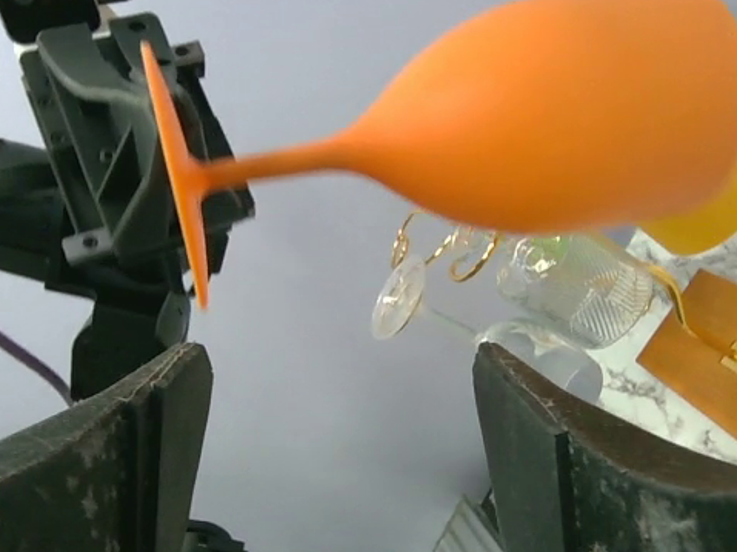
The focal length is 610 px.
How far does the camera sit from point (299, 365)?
2.541ft

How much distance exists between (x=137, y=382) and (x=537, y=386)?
7.4 cm

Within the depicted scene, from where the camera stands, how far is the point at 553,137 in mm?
168

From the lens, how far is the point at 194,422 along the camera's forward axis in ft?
0.44

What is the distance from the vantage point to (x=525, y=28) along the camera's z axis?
16.9 cm

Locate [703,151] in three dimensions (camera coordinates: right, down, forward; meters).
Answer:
(0.099, -0.037, 0.178)

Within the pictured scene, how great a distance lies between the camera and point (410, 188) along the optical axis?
0.591 feet

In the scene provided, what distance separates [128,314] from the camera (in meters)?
0.34

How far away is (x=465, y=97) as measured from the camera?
0.17 meters

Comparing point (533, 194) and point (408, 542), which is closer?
point (533, 194)

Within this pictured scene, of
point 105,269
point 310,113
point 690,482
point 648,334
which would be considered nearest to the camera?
point 690,482

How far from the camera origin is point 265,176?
0.17 m

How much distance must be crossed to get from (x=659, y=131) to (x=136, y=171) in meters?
0.18

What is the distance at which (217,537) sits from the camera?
0.48 metres

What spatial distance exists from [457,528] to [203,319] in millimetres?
456

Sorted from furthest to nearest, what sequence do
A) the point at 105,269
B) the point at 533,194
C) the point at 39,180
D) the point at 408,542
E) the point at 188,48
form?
the point at 408,542 > the point at 105,269 > the point at 39,180 > the point at 188,48 > the point at 533,194

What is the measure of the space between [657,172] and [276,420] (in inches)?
26.42

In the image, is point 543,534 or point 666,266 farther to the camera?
point 666,266

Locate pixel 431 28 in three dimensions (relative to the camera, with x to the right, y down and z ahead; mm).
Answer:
(78, -307, 748)

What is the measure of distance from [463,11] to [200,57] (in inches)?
21.78

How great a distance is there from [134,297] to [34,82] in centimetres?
12.6

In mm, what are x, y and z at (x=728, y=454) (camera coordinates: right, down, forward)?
(320, 159, 533)

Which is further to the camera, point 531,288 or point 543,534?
point 531,288
